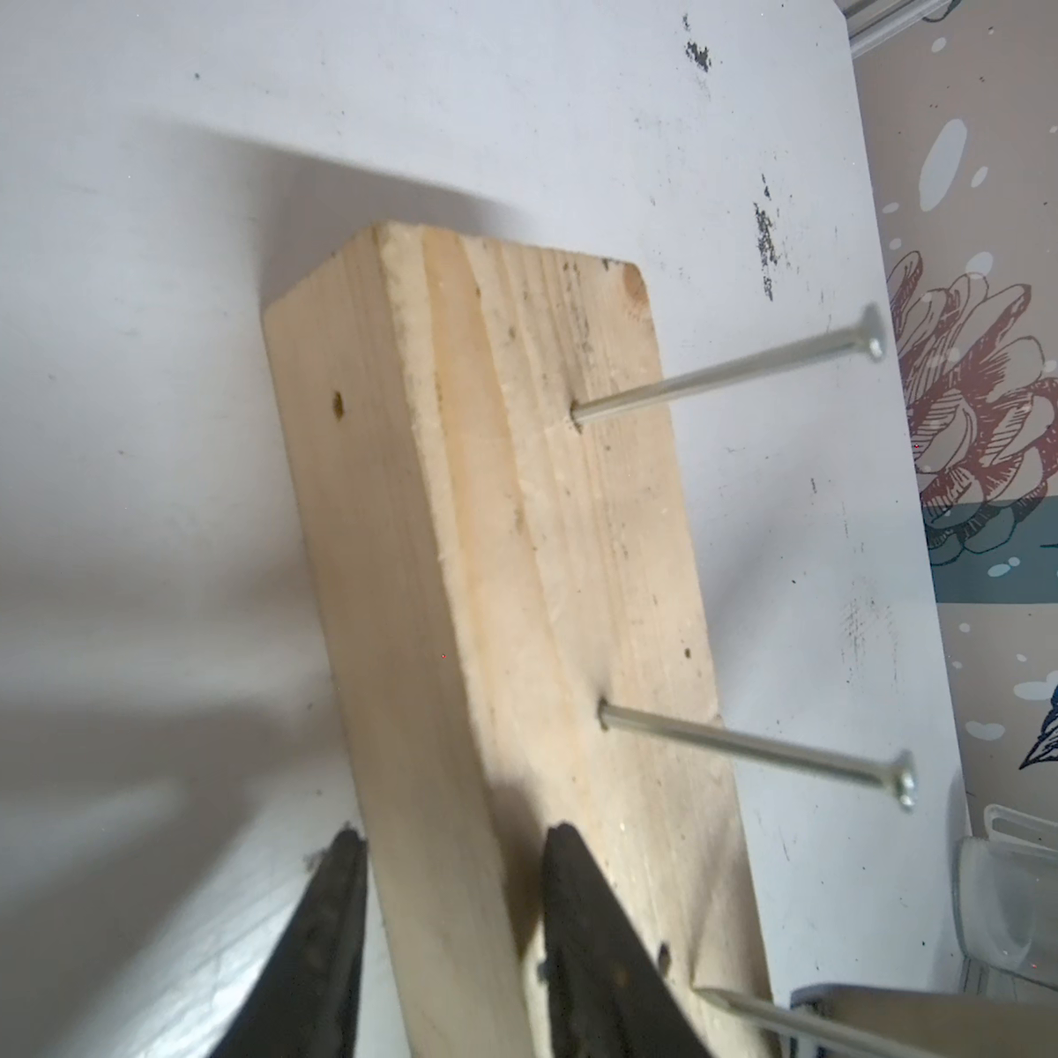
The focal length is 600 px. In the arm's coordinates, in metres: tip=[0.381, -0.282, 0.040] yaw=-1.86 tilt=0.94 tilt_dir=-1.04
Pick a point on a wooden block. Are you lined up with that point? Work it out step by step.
Wooden block: at (496, 526)
Going straight down, the gripper lands at: (450, 854)
Offset right in the picture: about -0.002 m
Offset up in the picture: about 0.048 m
Picture right, in the arm's axes = (cos(yaw), sin(yaw)) = (cos(-1.86), sin(-1.86)) = (-0.285, -0.958)
Picture up, in the arm's axes = (-sin(yaw), cos(yaw)) = (0.958, -0.285)
Move = offset right * picture right + offset up * picture up = -0.002 * (-0.285, -0.958) + 0.048 * (0.958, -0.285) = (0.047, -0.012) m
Target = tip + move = (0.381, -0.282) + (0.047, -0.012) = (0.428, -0.294) m
Length of the move = sqrt(0.047^2 + (-0.012)^2) = 0.049 m
Lined up (within 0.02 m)? 0.049 >= 0.02, so no
